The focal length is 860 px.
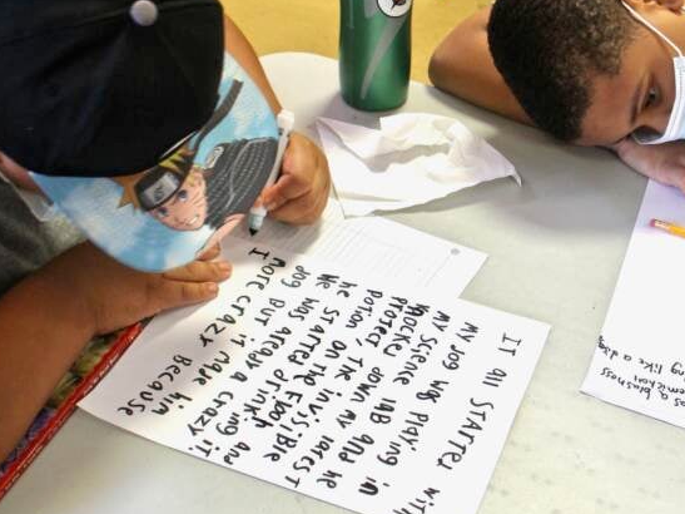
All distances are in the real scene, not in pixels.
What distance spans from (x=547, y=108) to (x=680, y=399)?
36 cm

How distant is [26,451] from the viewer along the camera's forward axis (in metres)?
0.69

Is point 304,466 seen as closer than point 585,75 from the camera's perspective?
Yes

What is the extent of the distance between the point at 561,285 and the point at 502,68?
28 cm

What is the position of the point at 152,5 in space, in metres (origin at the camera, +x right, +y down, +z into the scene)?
(-0.12, -0.16, 0.55)

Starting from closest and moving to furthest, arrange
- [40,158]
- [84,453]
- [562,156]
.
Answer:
[40,158] < [84,453] < [562,156]

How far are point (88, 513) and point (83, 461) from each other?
48 mm

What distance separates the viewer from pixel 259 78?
985mm

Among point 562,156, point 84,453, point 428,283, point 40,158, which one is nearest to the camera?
point 40,158

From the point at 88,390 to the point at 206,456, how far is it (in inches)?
4.9

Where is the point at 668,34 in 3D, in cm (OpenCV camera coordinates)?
(35, -24, 89)

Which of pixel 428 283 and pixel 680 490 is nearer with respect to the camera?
pixel 680 490

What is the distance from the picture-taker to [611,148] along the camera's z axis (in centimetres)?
99

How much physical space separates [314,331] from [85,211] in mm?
222

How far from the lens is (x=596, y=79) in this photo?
2.91 ft

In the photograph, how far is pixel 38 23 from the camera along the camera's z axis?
0.54 meters

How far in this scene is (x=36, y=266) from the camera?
822mm

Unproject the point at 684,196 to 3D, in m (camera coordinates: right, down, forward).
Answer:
(0.38, -0.07, 0.92)

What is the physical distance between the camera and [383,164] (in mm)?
973

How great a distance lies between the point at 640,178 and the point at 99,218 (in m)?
0.59

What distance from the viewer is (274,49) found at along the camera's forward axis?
2.43 metres

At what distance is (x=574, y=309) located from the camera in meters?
0.80
